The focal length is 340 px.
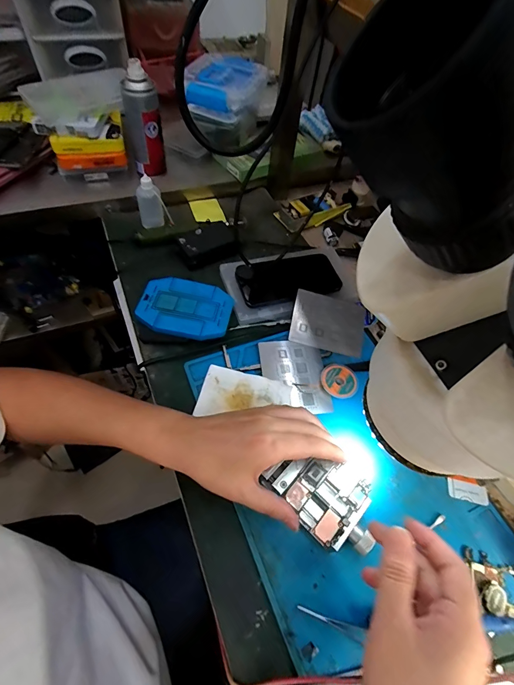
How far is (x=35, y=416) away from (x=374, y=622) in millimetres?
326

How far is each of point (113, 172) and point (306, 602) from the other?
640 mm

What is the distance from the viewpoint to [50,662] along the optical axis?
0.25 metres

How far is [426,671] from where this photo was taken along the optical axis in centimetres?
19.2

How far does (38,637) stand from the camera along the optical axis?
248mm

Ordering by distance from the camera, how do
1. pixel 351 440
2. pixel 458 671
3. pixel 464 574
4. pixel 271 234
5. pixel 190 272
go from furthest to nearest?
pixel 271 234, pixel 190 272, pixel 351 440, pixel 464 574, pixel 458 671

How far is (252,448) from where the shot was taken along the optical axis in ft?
0.92

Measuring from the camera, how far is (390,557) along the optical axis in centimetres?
23.3

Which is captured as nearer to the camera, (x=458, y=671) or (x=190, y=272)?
(x=458, y=671)

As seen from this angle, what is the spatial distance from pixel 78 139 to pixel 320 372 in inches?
19.30

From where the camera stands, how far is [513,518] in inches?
14.03

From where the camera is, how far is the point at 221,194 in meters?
0.61

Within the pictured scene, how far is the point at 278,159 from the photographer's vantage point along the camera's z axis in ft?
1.93

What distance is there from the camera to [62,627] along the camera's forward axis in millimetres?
275

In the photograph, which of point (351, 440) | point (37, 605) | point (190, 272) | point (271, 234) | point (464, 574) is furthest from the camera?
point (271, 234)

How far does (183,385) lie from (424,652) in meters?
0.31

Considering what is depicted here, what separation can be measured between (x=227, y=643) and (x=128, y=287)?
429mm

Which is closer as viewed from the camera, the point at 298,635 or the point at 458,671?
the point at 458,671

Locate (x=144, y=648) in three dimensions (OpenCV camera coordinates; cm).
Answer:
(-11.3, 30.6, 33.8)

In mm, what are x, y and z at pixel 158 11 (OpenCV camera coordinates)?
(-177, -595, 606)

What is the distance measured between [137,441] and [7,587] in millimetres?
128

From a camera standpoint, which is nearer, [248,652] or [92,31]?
[248,652]

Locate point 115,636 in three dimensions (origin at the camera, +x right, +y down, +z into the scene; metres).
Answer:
(-0.133, 0.278, 0.318)
